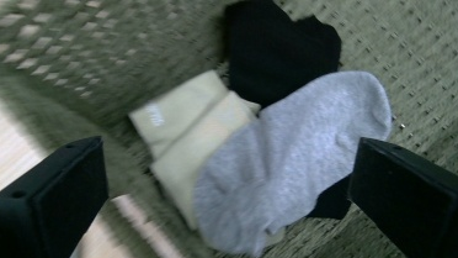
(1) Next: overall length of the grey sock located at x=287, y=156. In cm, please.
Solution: It's 14.5 centimeters long.
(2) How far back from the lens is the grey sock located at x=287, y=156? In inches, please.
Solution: Somewhere near 6.9 inches.
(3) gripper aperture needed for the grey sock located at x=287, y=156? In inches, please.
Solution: Maybe 2.6 inches.
